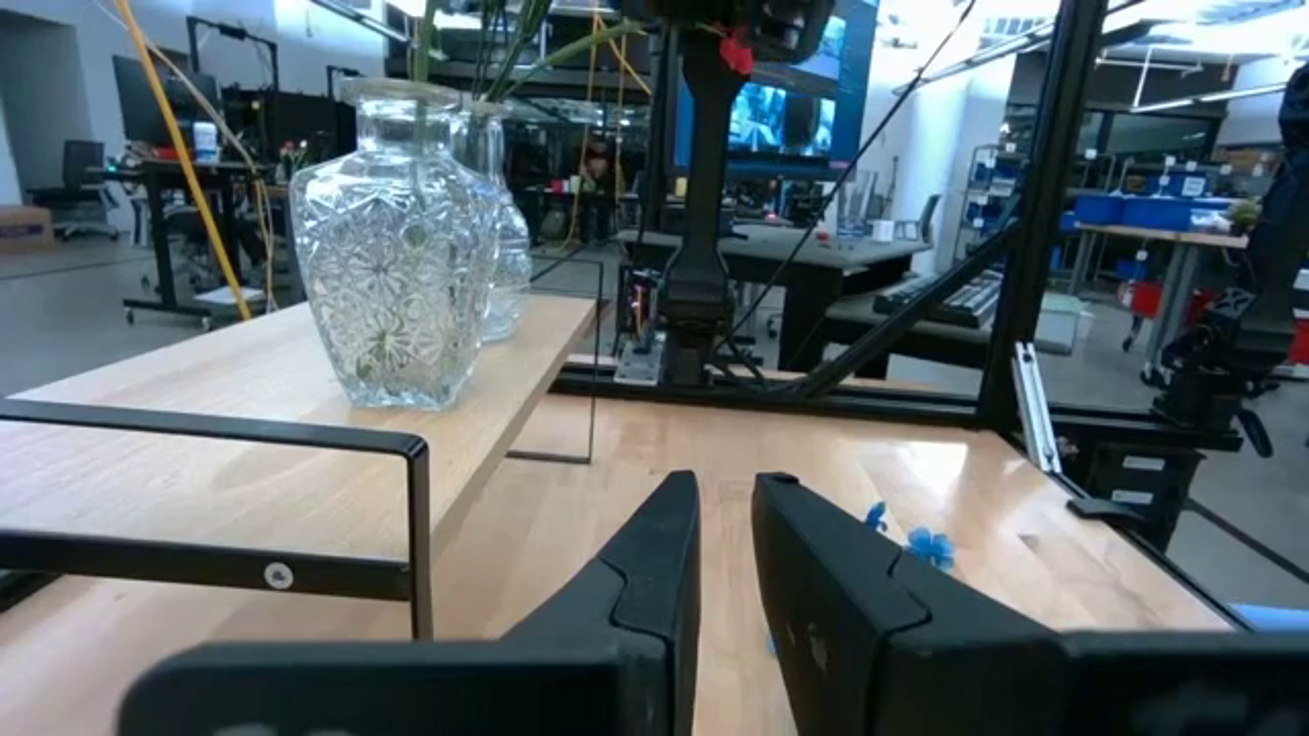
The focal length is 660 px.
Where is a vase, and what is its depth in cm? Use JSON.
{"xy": [389, 211], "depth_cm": 24.4}
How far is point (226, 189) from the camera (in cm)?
415.1
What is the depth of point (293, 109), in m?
4.207
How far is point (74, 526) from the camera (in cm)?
17.5
